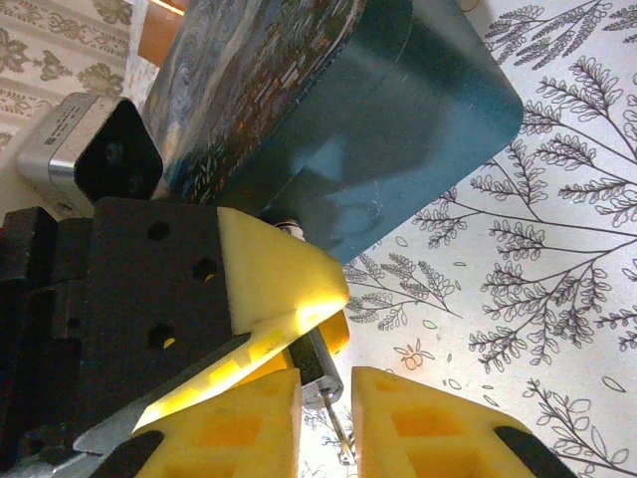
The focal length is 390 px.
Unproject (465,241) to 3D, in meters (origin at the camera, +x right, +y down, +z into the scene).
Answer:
(0.055, 0.001, 0.147)

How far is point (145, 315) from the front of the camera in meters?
0.08

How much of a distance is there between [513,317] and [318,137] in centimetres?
9.1

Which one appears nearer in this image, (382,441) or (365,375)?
(382,441)

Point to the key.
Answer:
(341, 435)

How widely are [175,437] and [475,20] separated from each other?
17.2cm

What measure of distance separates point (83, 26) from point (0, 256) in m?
0.73

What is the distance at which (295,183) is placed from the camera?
108 millimetres

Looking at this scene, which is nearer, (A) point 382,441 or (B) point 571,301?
(A) point 382,441

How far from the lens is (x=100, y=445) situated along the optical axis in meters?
0.08

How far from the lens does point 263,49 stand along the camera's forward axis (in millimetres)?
112

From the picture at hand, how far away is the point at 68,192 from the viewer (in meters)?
0.13

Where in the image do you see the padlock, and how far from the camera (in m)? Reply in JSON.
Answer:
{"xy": [310, 359], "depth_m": 0.102}

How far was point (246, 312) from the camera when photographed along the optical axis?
0.09 m

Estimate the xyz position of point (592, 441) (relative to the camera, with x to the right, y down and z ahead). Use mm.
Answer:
(78, 59, 111)

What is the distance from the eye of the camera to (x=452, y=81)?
0.09m

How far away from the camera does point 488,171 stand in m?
0.14

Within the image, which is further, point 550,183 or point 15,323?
point 550,183

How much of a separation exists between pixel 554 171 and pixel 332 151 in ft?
0.25
